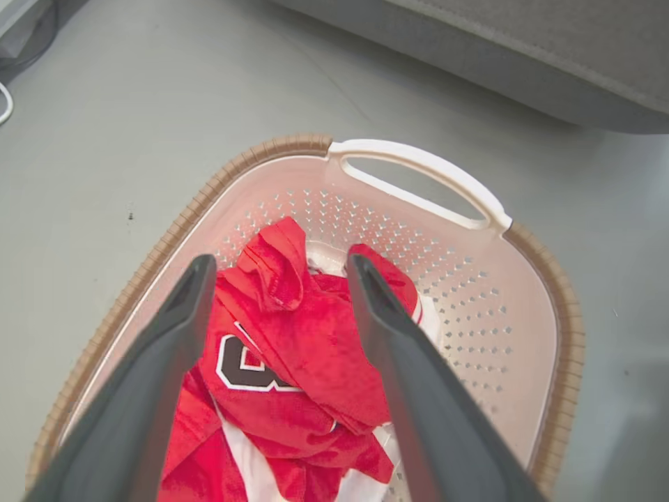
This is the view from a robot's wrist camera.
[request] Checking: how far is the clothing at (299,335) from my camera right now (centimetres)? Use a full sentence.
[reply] From the viewpoint of this photo, the clothing at (299,335) is 22.3 centimetres away.
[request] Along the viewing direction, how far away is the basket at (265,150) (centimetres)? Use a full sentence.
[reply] The camera is separated from the basket at (265,150) by 21.8 centimetres.
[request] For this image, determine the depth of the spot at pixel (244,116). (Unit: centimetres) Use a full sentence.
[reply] The photo places the spot at pixel (244,116) at a depth of 41.5 centimetres.
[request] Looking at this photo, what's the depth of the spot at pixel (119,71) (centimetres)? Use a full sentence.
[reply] The estimated depth of the spot at pixel (119,71) from the camera is 43.6 centimetres.
